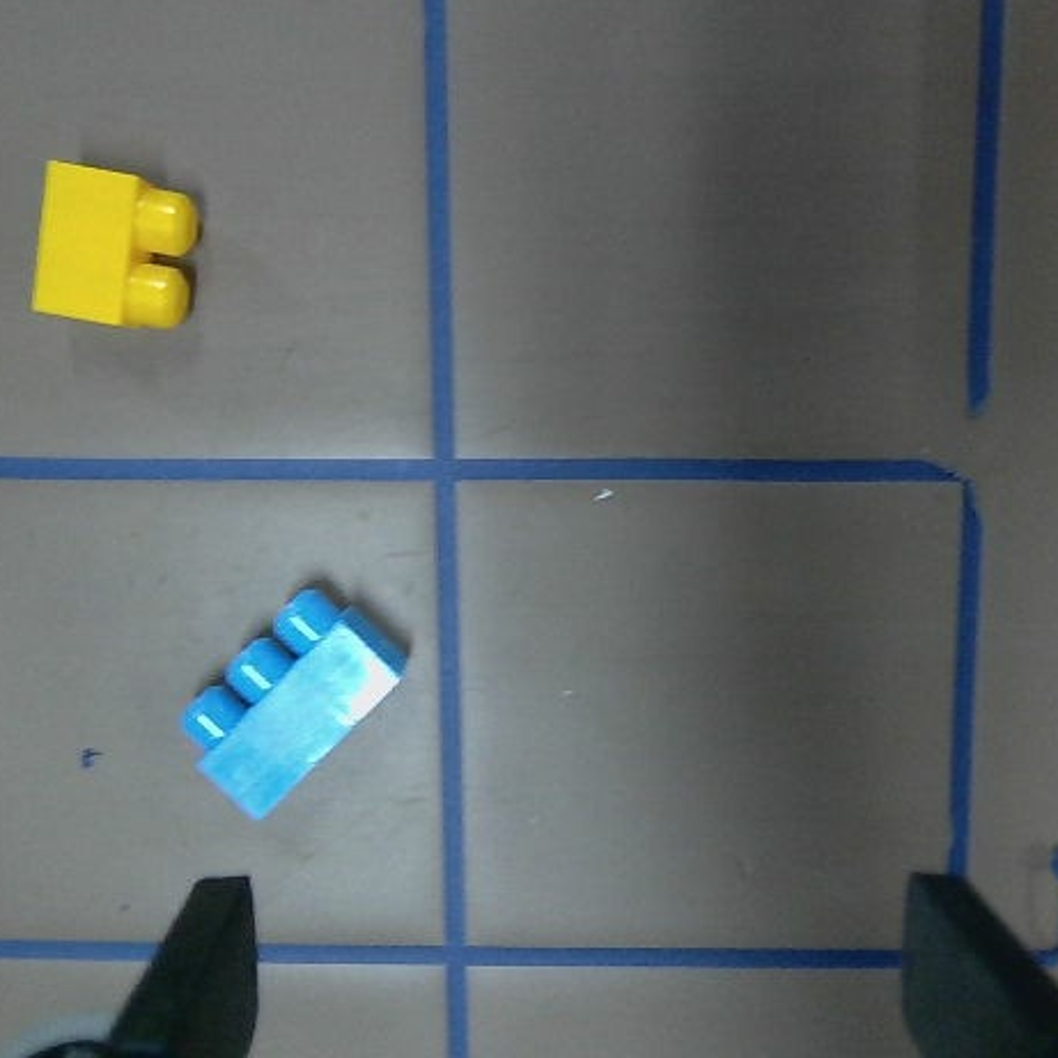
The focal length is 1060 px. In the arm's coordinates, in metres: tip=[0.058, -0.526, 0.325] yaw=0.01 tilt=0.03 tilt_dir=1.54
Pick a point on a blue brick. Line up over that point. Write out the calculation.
Blue brick: pixel (347, 668)
Where the gripper would land: (536, 572)
Offset right in the picture: about -0.084 m
Offset up in the picture: about -0.036 m
Picture right, in the arm's axes = (cos(yaw), sin(yaw)) = (cos(0.01), sin(0.01)) = (1.000, 0.010)
Picture up, in the arm's axes = (-sin(yaw), cos(yaw)) = (-0.010, 1.000)
Move = offset right * picture right + offset up * picture up = -0.084 * (1.000, 0.010) + (-0.036) * (-0.010, 1.000) = (-0.084, -0.037) m
New position = tip + move = (0.058, -0.526) + (-0.084, -0.037) = (-0.026, -0.563) m
Length of the move = sqrt((-0.084)^2 + (-0.037)^2) = 0.092 m
Lined up to begin with (within 0.02 m)? 0.092 >= 0.02, so no
